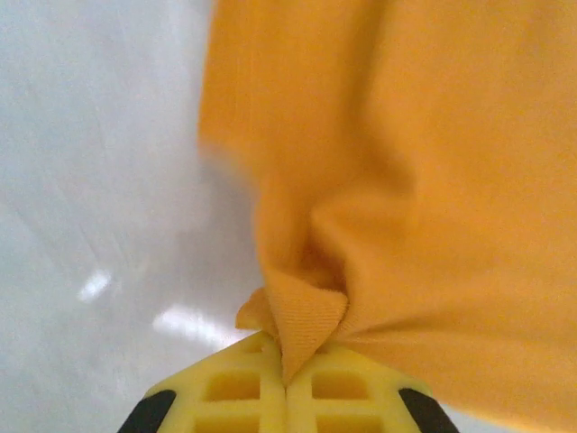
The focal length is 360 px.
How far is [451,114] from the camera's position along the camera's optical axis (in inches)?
6.30

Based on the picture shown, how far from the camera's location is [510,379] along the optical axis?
165 mm

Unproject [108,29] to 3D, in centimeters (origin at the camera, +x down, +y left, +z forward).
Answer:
(-7.2, 6.6, 13.3)

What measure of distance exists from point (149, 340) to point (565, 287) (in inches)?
7.66

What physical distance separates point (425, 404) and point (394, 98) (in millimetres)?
126

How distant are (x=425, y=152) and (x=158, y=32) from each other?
12.1 centimetres

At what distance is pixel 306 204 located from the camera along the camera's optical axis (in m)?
0.151

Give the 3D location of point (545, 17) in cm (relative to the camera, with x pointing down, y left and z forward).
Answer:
(-8.7, -11.5, 15.3)

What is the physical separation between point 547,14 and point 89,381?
25.2cm

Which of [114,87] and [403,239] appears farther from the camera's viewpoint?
[403,239]

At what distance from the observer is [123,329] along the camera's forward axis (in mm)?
147

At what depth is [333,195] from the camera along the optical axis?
0.152 metres

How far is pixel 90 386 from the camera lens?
0.485ft

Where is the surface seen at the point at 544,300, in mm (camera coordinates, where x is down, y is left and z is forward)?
(40, -124, 167)

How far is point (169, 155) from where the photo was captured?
0.463 feet

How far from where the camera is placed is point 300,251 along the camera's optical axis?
0.149m

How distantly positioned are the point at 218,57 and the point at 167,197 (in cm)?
5.9

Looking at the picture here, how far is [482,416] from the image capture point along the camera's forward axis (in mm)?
166

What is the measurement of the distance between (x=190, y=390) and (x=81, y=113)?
0.118 metres
